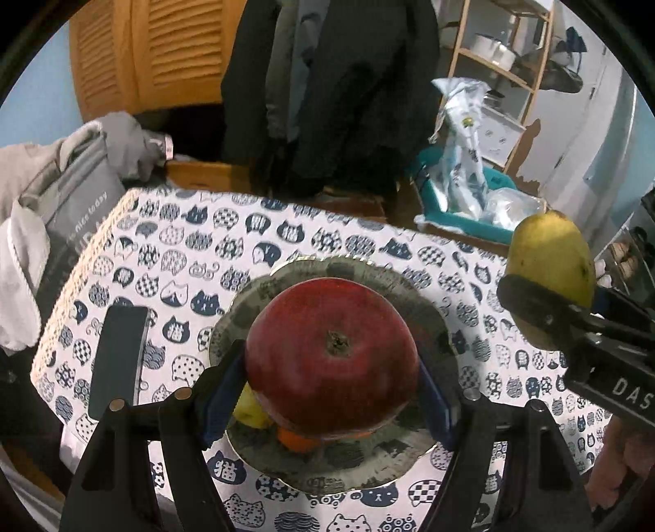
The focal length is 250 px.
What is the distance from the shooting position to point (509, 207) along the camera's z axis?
19.05 inches

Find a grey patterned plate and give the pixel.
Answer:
[368, 278]

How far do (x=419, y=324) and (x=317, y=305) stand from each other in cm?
21.0

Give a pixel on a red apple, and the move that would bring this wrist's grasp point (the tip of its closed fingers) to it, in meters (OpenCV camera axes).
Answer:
(331,360), offset (0.002, -0.008, -0.054)

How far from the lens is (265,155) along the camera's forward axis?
537 mm

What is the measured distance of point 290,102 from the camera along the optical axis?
40.9 centimetres

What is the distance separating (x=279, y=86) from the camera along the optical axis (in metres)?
0.392

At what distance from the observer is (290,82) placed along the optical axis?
375mm

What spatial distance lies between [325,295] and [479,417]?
68 millimetres

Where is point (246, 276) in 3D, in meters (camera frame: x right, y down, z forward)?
(-0.103, 0.000, 0.316)

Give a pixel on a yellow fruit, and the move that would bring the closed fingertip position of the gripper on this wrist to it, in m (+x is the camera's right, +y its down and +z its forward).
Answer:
(251, 411), offset (-0.060, 0.076, 0.047)

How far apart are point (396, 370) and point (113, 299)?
0.368m

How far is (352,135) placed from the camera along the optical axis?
1.740 feet

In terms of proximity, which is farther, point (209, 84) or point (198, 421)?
point (209, 84)

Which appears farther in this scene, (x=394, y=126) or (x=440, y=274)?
(x=394, y=126)

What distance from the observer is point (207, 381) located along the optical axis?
0.253 feet

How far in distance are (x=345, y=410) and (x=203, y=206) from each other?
374 mm

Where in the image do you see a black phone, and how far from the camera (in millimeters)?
[119, 360], 213 millimeters

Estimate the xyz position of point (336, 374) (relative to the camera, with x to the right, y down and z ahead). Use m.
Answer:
(0.003, 0.031, 0.075)

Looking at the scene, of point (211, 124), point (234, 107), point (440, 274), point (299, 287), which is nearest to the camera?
point (299, 287)

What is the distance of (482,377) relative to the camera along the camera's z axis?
0.251m
